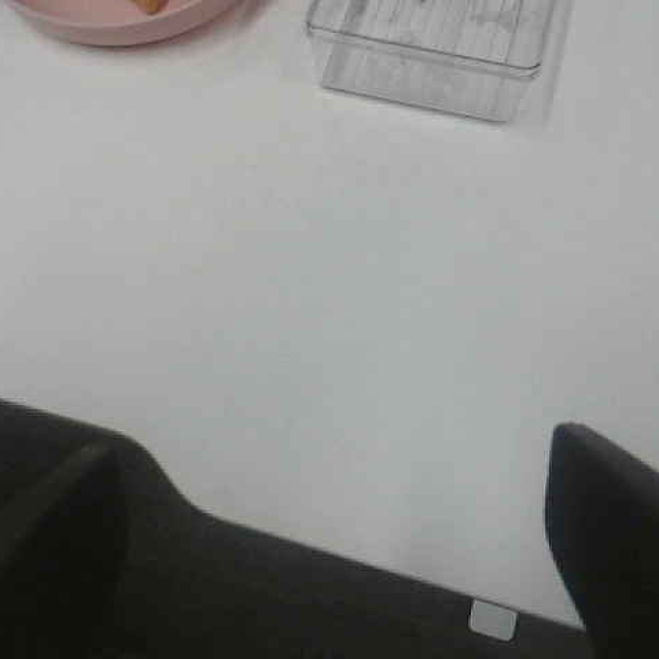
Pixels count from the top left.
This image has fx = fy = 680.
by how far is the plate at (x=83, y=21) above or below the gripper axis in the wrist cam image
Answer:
Up 83 mm
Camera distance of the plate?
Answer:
Approx. 450 mm
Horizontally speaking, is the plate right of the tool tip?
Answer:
No
